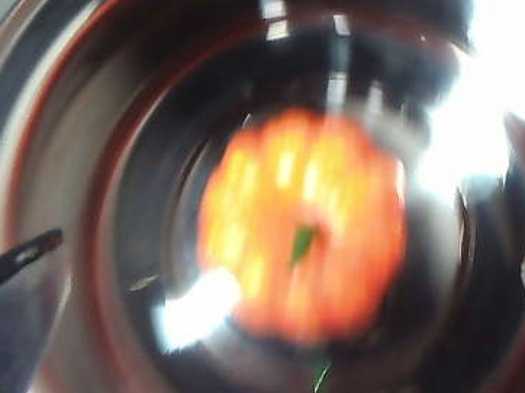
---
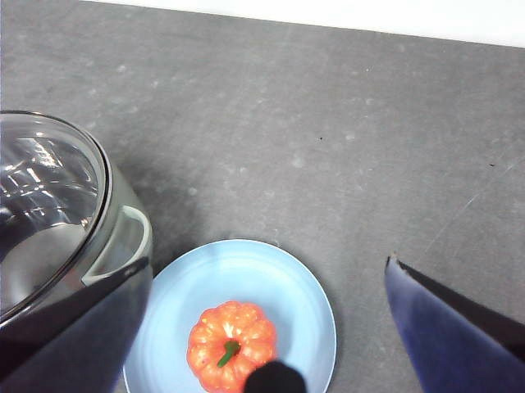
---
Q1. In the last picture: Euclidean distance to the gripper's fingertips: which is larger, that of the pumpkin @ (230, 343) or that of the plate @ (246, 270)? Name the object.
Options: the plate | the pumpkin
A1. the plate

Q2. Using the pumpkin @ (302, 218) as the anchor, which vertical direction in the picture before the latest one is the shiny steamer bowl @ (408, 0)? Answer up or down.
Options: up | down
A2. up

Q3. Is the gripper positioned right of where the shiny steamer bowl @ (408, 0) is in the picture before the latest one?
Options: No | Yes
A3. No

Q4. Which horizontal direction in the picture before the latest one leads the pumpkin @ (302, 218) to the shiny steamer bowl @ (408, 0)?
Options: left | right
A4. right

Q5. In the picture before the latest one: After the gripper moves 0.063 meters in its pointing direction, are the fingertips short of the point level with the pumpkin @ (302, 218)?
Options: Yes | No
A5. Yes

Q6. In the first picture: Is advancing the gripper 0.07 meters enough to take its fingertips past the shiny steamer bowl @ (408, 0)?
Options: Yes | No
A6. No

